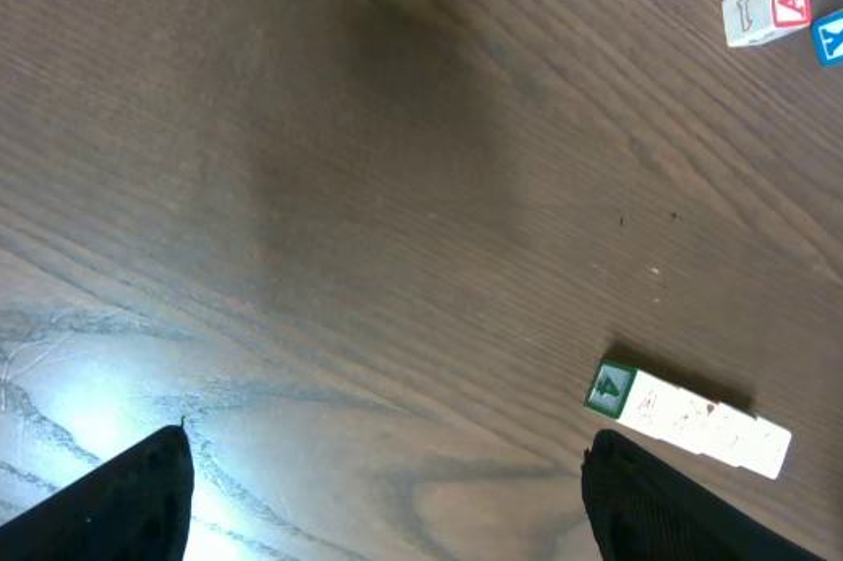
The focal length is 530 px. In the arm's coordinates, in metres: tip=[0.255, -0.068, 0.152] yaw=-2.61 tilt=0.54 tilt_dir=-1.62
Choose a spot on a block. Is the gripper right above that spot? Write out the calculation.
Block: pixel (765, 8)
Spot straight below the gripper: (279, 336)
Gap right in the picture ≈ 0.267 m
Gap up in the picture ≈ 0.183 m
Picture right, in the arm's axes = (cos(yaw), sin(yaw)) = (cos(-2.61), sin(-2.61)) = (-0.862, -0.507)
Picture up, in the arm's axes = (-sin(yaw), cos(yaw)) = (0.507, -0.862)
Move = gap right · picture right + gap up · picture up = 0.267 · (-0.862, -0.507) + 0.183 · (0.507, -0.862) = (-0.137, -0.293) m
New position = tip + move = (0.255, -0.068) + (-0.137, -0.293) = (0.118, -0.361) m
Length of the move = √((-0.137)² + (-0.293)²) = 0.323 m
Lined up (within 0.02 m)? 0.323 ≥ 0.02, so no
